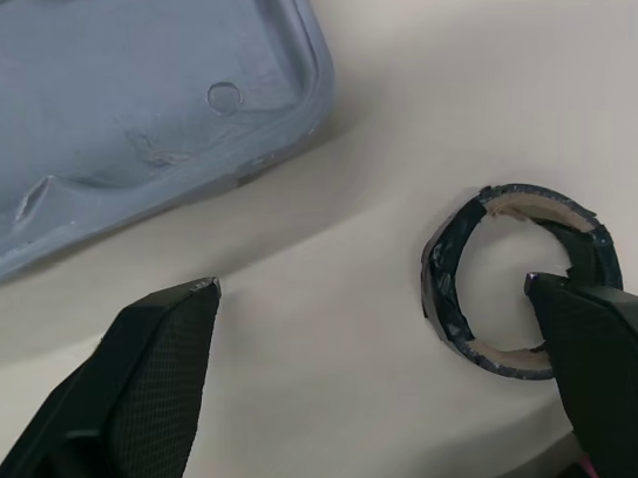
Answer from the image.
**Looking at this photo, what's the depth of the tape roll at pixel (x=442, y=284)?**
Approx. 9.5 cm.

**Estimate how far from the lens the surface at (x=272, y=9) is.**
Approx. 11.2 cm.

**How far back from the lens is the surface at (x=101, y=192)?**
Approx. 9.4 cm.

**I want to know how far the surface at (x=591, y=250) is from the tape roll at pixel (x=442, y=284).**
Approx. 3.6 cm.

**Distance of the surface at (x=591, y=250) from the lens?**
Approx. 10.0 cm.

**Now find how far the surface at (x=272, y=9) is from the surface at (x=24, y=54).**
Approx. 6.1 cm.

